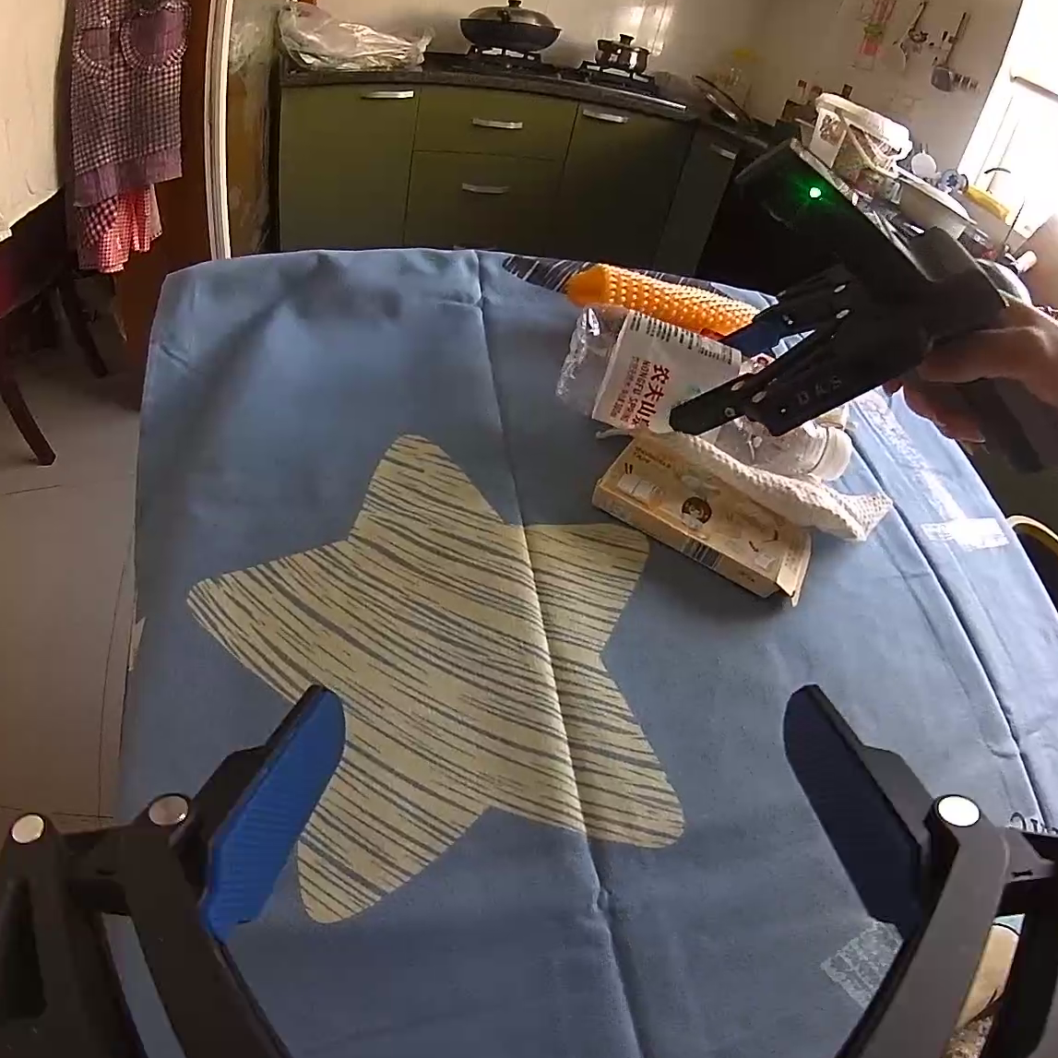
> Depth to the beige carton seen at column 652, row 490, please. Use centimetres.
28.2
